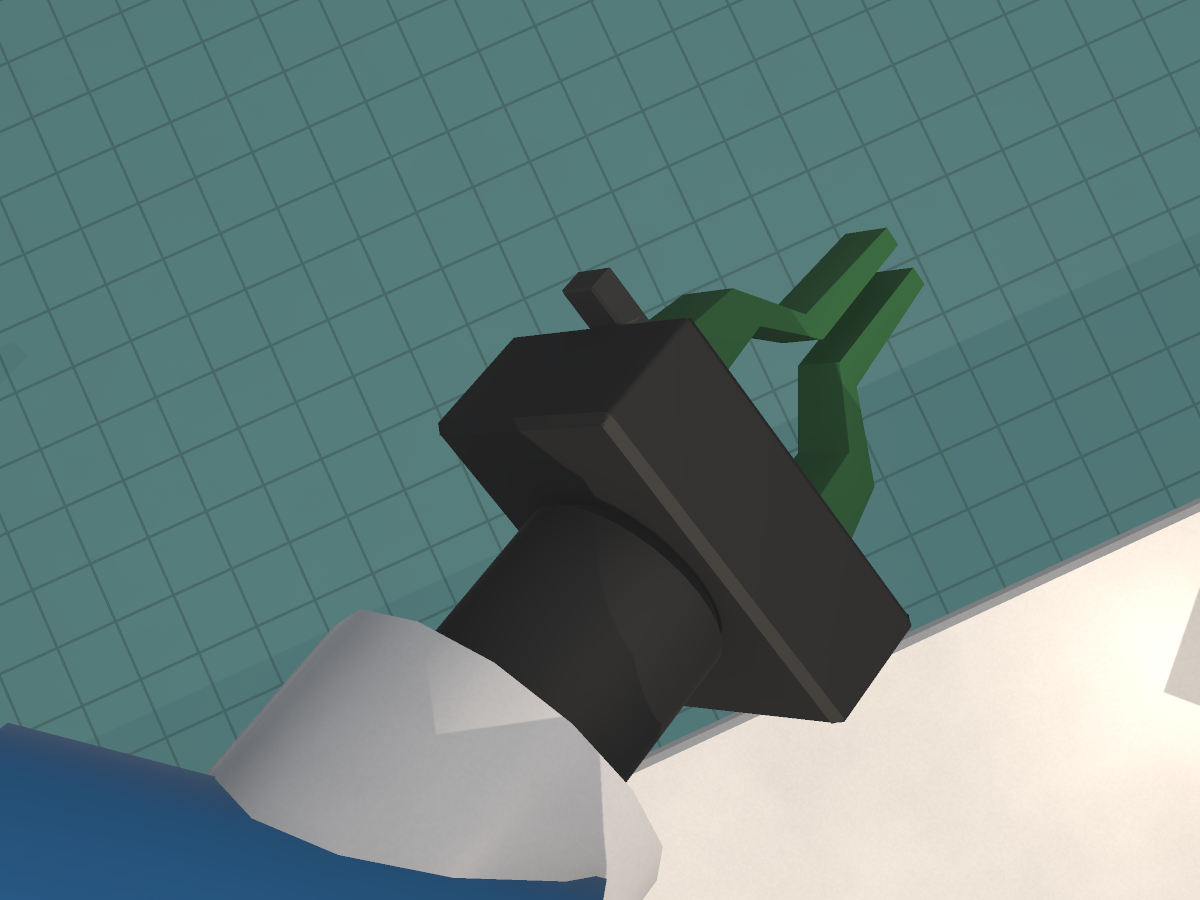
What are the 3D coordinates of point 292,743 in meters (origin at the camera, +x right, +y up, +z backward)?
(-0.048, -0.046, -0.343)

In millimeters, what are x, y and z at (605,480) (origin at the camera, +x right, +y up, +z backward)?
(1, -5, -372)

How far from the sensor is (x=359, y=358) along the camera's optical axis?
1269mm

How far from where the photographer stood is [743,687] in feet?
1.309

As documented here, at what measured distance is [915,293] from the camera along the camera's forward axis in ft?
1.408

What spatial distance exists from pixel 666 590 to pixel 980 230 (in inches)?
37.07

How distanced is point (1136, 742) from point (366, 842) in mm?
296

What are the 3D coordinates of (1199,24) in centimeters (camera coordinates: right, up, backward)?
(35.4, 25.1, -128.8)

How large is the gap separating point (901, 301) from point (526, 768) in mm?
138

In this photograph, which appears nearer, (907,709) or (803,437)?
(803,437)

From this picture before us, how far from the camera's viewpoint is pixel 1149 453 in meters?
1.264

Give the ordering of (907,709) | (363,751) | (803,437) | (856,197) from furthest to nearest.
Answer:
(856,197) → (907,709) → (803,437) → (363,751)

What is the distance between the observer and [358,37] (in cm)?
128.7

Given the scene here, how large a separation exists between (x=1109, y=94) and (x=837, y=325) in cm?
91.0

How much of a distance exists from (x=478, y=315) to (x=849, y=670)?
0.898 m

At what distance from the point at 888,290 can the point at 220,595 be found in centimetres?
88.1

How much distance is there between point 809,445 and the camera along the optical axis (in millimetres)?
425

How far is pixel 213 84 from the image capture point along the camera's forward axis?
128.5 centimetres

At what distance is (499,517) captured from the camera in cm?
126.1

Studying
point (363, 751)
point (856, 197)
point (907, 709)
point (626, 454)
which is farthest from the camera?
point (856, 197)

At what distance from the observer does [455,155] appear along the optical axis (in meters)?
1.281

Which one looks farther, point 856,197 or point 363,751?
point 856,197
